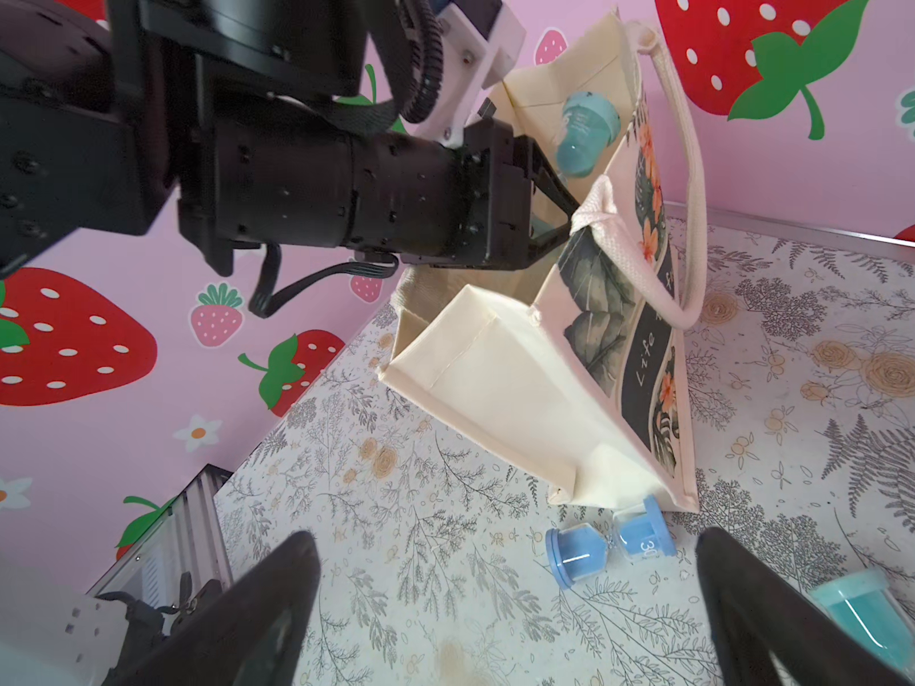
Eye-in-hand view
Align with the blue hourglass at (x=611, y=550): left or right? Pretty sure it's right.
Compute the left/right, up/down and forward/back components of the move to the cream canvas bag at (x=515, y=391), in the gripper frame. It's 0.6 centimetres right, 5.7 centimetres down and 15.1 centimetres forward in the gripper's frame.
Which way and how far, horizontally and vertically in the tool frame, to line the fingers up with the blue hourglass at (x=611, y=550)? To line the gripper up with the blue hourglass at (x=611, y=550) in its own frame, it should move 9.2 centimetres right and 22.1 centimetres down.
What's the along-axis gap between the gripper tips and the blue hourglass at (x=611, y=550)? 16.3 centimetres from the fingertips.
